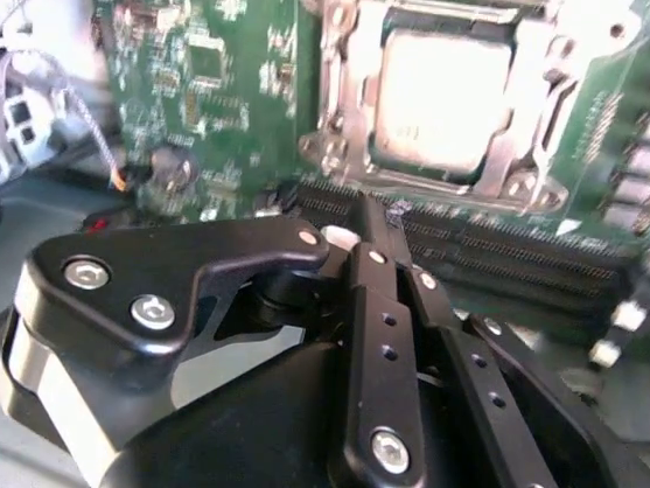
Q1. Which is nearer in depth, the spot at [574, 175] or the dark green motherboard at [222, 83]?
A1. spot at [574, 175]

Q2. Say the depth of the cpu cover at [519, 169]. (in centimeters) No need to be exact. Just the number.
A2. 16

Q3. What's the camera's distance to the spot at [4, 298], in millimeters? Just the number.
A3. 201

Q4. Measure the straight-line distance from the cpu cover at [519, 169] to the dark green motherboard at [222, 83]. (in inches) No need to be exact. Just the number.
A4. 5

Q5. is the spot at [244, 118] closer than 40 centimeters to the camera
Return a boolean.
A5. True

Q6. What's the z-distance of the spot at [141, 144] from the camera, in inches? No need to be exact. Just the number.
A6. 9

